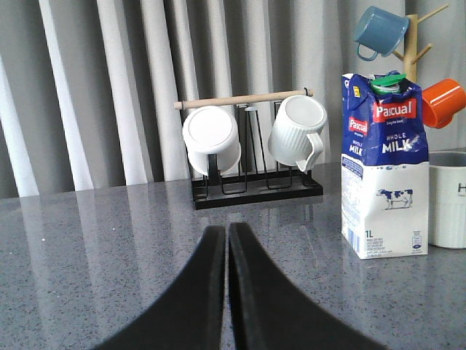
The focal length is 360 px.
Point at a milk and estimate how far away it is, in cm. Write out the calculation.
Location: (384, 168)
Endpoints: (385, 93), (385, 257)
Span in the image = 257 − 93 = 164 px
True span ≈ 17.9 cm
Distance = focal length × true span ÷ span in the image = 360 × 17.9 ÷ 164 = 39.3 cm
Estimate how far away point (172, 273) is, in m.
0.405
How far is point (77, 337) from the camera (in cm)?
31.6
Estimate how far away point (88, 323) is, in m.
0.334
